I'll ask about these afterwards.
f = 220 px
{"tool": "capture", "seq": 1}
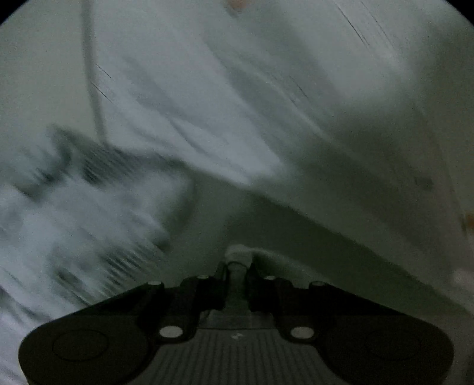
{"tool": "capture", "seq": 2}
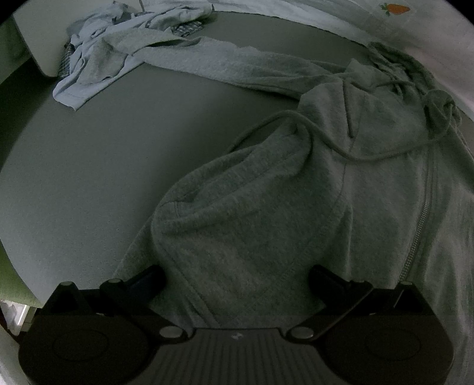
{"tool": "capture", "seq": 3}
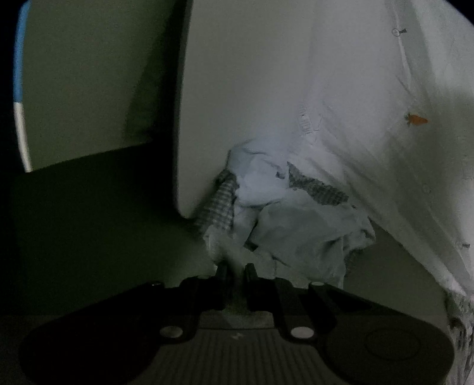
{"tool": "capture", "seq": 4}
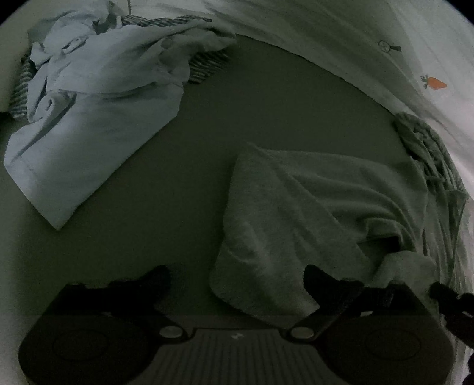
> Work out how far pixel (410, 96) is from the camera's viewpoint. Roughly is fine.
The distance between the lens and pixel (410, 96) is 346 millimeters.
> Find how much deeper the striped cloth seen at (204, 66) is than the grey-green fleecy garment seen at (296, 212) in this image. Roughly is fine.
The offset in depth of the striped cloth seen at (204, 66) relative to the grey-green fleecy garment seen at (296, 212) is 111 millimeters.
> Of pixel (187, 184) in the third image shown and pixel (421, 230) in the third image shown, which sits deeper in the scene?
Of pixel (187, 184) in the third image shown and pixel (421, 230) in the third image shown, the more remote from the camera is pixel (421, 230) in the third image shown.
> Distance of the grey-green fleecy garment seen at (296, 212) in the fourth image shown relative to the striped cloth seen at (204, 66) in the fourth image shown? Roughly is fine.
The distance of the striped cloth seen at (204, 66) in the fourth image shown from the grey-green fleecy garment seen at (296, 212) in the fourth image shown is about 240 millimeters.
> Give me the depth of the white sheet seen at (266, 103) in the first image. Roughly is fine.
The white sheet seen at (266, 103) in the first image is at a depth of 284 millimeters.
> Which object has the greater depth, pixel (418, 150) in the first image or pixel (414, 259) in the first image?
Comparing pixel (414, 259) in the first image and pixel (418, 150) in the first image, the more distant object is pixel (414, 259) in the first image.
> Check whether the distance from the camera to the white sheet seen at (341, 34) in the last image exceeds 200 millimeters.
yes
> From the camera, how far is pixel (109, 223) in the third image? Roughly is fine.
From the lens, pixel (109, 223) in the third image is about 284 millimeters away.
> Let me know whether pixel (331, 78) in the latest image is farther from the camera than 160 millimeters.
yes
